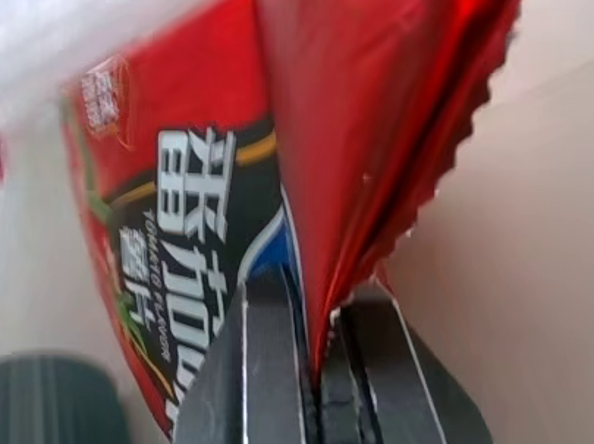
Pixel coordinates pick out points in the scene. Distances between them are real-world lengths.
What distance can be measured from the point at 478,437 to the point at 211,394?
0.094ft

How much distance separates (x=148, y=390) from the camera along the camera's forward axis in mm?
131

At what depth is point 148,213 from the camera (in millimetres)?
119

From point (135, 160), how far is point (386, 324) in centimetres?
7.3

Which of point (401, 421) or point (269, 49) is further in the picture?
point (269, 49)

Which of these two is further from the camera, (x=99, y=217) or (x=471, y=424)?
(x=99, y=217)

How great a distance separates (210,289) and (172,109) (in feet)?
0.119

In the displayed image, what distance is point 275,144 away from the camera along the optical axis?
9.3cm

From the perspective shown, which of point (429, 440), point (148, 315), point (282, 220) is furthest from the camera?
point (148, 315)

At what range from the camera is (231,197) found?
0.331ft

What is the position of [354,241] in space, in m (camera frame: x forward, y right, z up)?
(0.067, 0.006, -0.002)

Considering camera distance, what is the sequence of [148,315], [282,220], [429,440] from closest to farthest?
[429,440]
[282,220]
[148,315]

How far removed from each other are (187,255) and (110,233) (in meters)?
0.029

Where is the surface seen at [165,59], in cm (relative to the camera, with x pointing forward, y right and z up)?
(11.7, -2.7, 3.3)

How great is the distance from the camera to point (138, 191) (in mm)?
121

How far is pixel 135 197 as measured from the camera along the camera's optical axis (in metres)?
0.122

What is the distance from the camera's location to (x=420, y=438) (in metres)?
0.060

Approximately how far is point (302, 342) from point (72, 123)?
106 millimetres

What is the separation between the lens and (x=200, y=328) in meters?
0.111

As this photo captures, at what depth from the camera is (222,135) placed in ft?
0.334

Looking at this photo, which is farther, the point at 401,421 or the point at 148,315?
the point at 148,315

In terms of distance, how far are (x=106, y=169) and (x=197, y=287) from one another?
4.2 cm

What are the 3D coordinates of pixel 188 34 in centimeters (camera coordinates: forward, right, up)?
(11.2, -2.1, 3.7)
